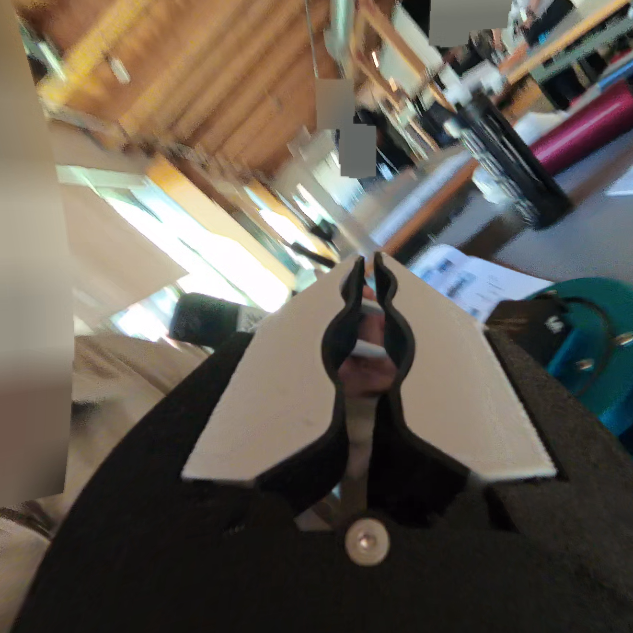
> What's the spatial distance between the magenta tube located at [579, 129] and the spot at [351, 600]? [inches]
Somewhere around 24.1 inches.
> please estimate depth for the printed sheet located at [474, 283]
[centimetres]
About 48.6 centimetres from the camera.
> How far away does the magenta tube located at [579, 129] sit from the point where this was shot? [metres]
Somewhere near 0.461 metres.
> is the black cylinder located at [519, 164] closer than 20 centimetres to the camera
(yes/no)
no
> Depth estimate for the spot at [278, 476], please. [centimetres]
Approximately 6.8 centimetres.
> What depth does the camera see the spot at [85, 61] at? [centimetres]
It's 326.3 centimetres away.
